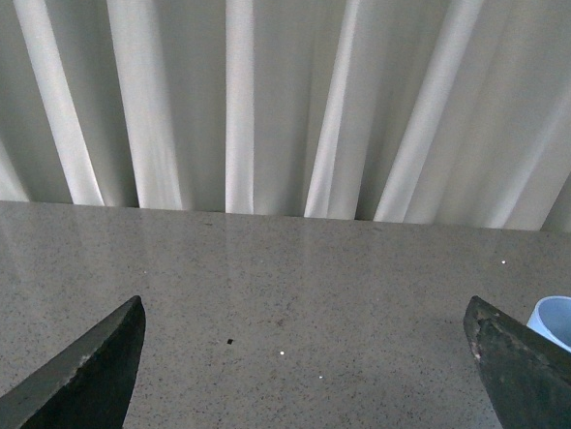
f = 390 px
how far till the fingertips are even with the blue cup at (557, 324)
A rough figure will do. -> 19 cm
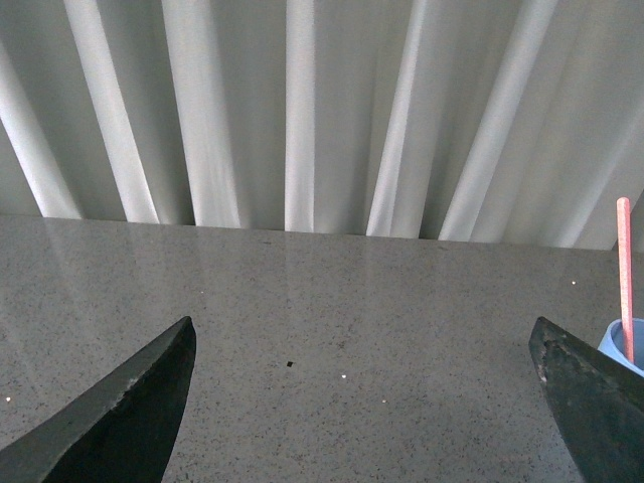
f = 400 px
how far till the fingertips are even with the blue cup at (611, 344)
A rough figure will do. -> 17 cm
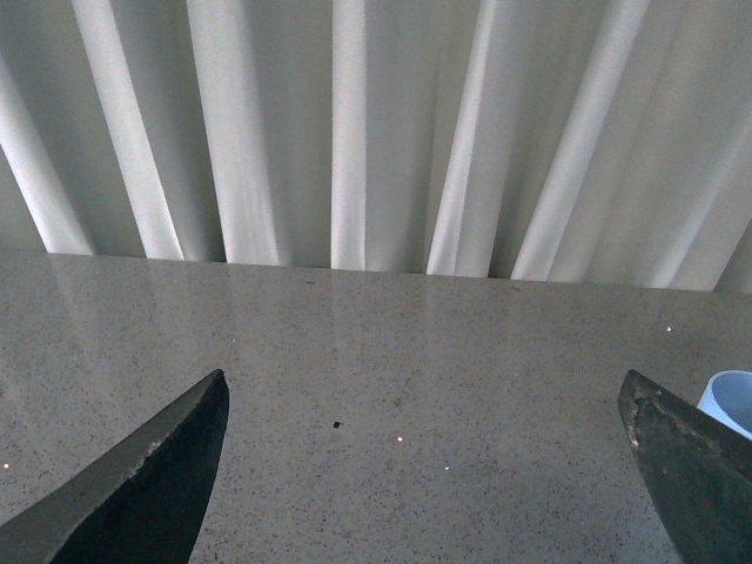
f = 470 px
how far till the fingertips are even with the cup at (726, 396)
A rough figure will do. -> 19 cm
